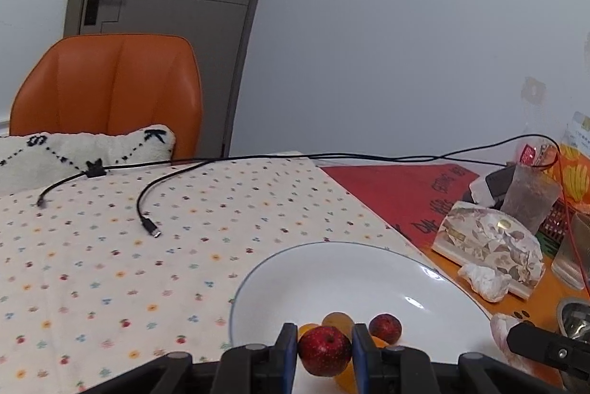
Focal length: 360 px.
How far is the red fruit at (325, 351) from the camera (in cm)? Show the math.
Real size: about 2.1 cm
Opposite edges: (325, 326), (325, 376)
Apparent size = 376 - 326 = 50 px
Distance from the camera = focal length * real size / apparent size = 360 * 2.1 / 50 = 15.1 cm
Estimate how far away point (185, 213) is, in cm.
35.9
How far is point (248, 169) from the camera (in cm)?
48.1
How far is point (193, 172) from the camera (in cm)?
44.2
